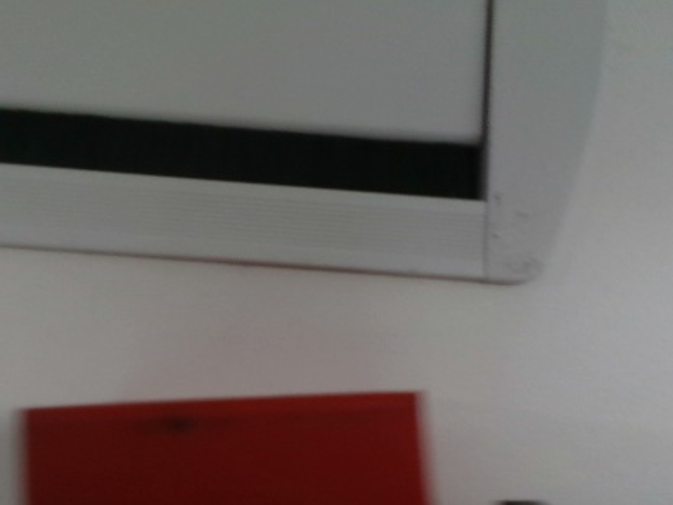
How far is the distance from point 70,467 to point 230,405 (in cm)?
2.2

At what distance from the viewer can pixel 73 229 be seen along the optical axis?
0.164 metres

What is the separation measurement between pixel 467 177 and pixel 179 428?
9.0 cm

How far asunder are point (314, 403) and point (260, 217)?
55 millimetres

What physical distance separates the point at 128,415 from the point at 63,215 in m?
0.077

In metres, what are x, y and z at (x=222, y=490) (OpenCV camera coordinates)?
(-0.015, 0.031, 0.100)

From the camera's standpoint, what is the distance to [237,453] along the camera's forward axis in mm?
101

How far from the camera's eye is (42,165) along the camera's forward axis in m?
0.166

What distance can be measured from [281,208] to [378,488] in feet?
0.238

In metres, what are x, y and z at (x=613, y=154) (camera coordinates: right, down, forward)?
(0.055, -0.019, 0.159)

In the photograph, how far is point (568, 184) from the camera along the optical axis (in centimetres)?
15.9

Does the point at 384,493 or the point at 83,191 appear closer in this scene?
the point at 384,493

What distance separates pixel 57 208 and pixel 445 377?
0.088 metres

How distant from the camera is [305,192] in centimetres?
16.5

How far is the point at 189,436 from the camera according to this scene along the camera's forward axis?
10.0cm

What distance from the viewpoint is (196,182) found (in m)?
0.165

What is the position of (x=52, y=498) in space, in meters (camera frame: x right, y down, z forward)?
(-0.036, 0.031, 0.097)

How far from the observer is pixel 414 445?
115 mm

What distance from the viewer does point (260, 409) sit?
104 mm

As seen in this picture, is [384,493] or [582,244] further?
[582,244]
